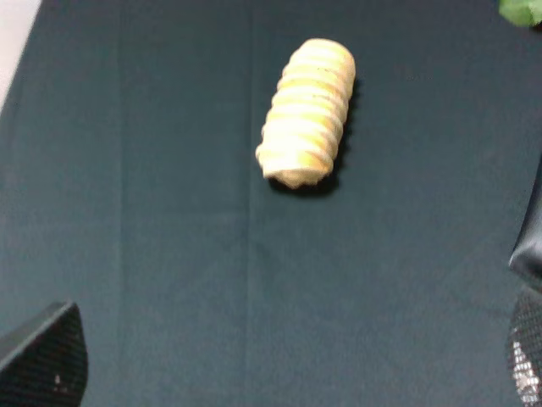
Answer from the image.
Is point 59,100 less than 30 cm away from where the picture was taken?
No.
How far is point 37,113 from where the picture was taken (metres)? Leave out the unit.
0.458
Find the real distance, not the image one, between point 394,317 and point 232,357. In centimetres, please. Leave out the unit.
11.5
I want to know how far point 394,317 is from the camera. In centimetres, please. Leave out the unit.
36.0
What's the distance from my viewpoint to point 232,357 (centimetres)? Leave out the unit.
34.7
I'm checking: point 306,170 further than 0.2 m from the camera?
Yes.
